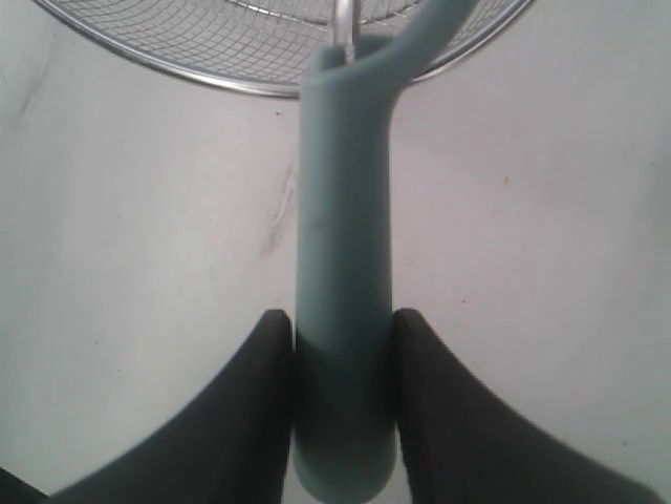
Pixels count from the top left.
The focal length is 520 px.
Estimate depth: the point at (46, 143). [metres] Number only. 0.31
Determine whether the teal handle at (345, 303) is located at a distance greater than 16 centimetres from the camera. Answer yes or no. no
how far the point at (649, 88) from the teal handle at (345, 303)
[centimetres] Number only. 21
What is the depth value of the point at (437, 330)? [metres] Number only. 0.26
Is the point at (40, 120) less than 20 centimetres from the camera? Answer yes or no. no
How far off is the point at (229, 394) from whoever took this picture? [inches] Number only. 3
